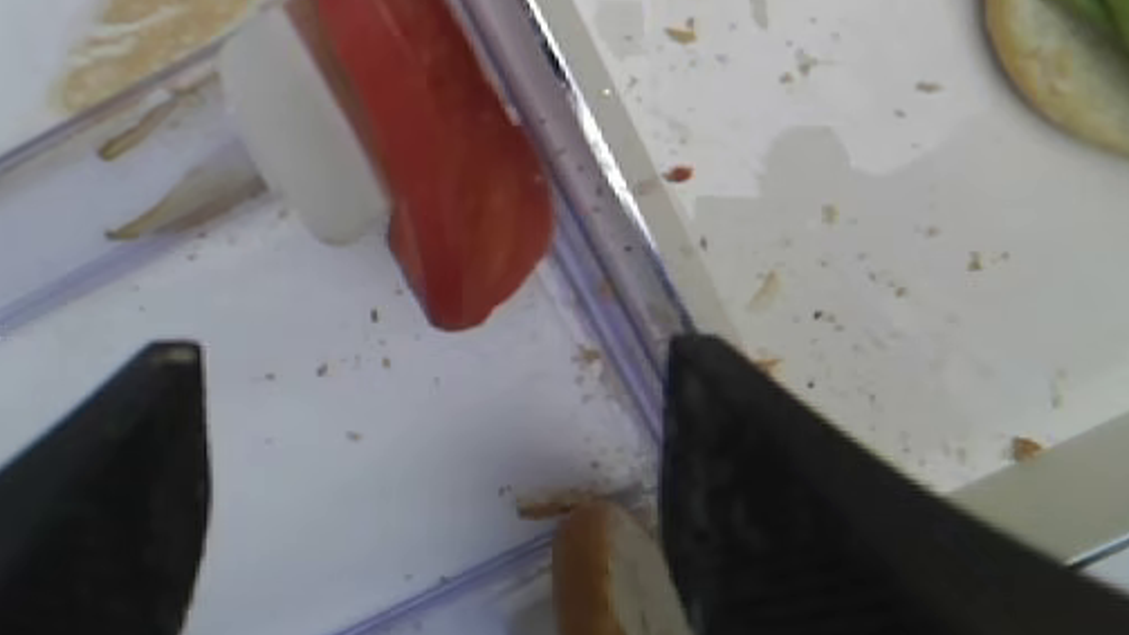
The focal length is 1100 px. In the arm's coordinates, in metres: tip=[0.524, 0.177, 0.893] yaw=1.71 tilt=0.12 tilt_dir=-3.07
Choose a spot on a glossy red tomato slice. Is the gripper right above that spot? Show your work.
Glossy red tomato slice: at (463, 176)
Spot straight below the gripper: (428, 233)
Offset right in the image ≈ 0.005 m
Offset up in the image ≈ 0.010 m
Image right, in the arm's axes = (cos(yaw), sin(yaw)) = (cos(1.71), sin(1.71)) = (-0.139, 0.990)
Image up, in the arm's axes = (-sin(yaw), cos(yaw)) = (-0.990, -0.139)
Move = offset right × image right + offset up × image up = 0.005 × (-0.139, 0.990) + 0.010 × (-0.990, -0.139) = (-0.011, 0.004) m
Target = tip + move = (0.524, 0.177) + (-0.011, 0.004) = (0.513, 0.181) m
Distance to move = √((-0.011)² + 0.004²) = 0.012 m
Lined up (within 0.02 m)? 0.012 < 0.02, so yes
